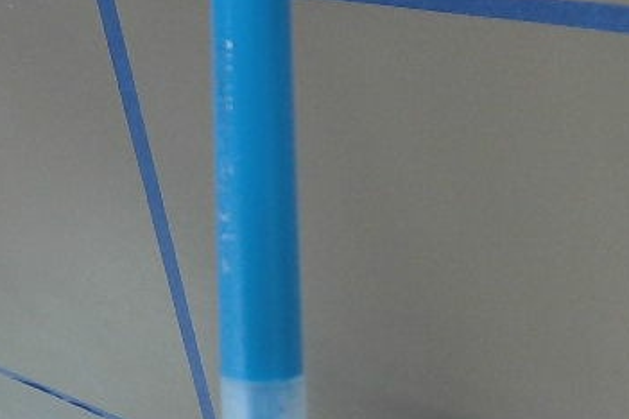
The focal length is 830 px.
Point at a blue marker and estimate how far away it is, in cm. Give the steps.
Pixel: (262, 369)
Endpoints: (217, 199), (294, 197)
Size in the image = √((294 − 217)² + (199 − 197)²) = 77 px
Physical size ≈ 1.4 cm
Distance from the camera = focal length × physical size / size in the image = 830 × 1.4 / 77 = 15.1 cm
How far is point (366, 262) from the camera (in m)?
0.394
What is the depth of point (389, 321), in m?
0.411
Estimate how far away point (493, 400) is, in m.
0.408
